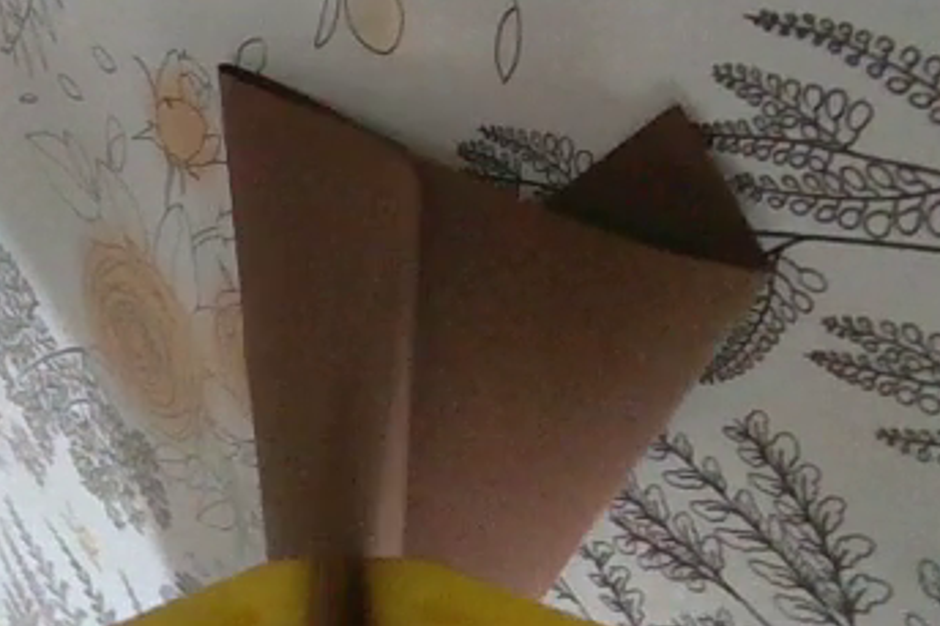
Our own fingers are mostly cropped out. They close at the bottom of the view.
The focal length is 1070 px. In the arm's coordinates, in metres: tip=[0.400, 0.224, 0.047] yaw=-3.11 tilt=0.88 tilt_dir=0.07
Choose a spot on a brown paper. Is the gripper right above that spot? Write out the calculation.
Brown paper: pixel (474, 354)
Going straight down, the gripper lands at: (569, 456)
Offset right in the image ≈ -0.013 m
Offset up in the image ≈ 0.007 m
Image right, in the arm's axes = (cos(yaw), sin(yaw)) = (cos(-3.11), sin(-3.11)) = (-1.000, -0.032)
Image up, in the arm's axes = (-sin(yaw), cos(yaw)) = (0.032, -1.000)
Move = offset right × image right + offset up × image up = -0.013 × (-1.000, -0.032) + 0.007 × (0.032, -1.000) = (0.013, -0.007) m
Goal = tip + move = (0.400, 0.224) + (0.013, -0.007) = (0.413, 0.217) m
Distance to move = √(0.013² + (-0.007)²) = 0.015 m
Lined up (within 0.02 m)? 0.015 < 0.02, so yes
